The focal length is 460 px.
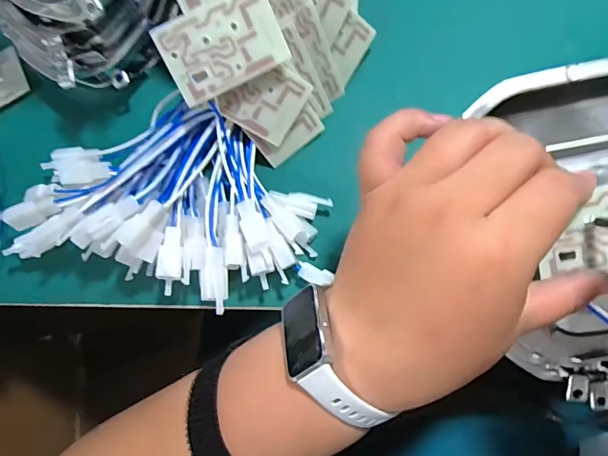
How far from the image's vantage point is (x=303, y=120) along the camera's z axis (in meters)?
0.275

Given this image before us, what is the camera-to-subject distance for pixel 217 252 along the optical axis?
255 millimetres

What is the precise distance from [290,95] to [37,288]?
0.647ft

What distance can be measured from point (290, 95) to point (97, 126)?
0.133 metres

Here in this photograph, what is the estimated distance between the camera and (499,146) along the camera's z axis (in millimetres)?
181

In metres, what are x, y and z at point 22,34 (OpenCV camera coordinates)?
(-0.167, -0.114, 0.277)

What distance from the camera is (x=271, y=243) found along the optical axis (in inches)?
9.87

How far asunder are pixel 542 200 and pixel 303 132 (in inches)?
5.82

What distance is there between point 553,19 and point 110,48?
27.2 cm

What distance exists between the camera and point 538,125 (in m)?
0.228

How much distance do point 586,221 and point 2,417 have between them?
1.450 feet

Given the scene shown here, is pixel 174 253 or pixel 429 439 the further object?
pixel 429 439

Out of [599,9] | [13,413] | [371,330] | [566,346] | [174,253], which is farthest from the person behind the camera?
[13,413]

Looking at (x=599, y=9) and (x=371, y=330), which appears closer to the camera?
(x=371, y=330)

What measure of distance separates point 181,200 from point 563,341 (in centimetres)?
21.4

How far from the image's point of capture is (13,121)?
1.000ft

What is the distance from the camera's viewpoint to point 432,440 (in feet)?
0.972

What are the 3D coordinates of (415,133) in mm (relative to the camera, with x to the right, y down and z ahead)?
(47, -39, 197)

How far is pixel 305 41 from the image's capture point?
0.860 feet

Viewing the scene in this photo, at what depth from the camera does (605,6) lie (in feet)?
0.964

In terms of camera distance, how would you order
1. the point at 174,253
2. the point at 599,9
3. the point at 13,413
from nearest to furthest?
the point at 174,253 < the point at 599,9 < the point at 13,413

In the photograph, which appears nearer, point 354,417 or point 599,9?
point 354,417

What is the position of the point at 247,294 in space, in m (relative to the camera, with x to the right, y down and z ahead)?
(-0.034, 0.040, 0.274)
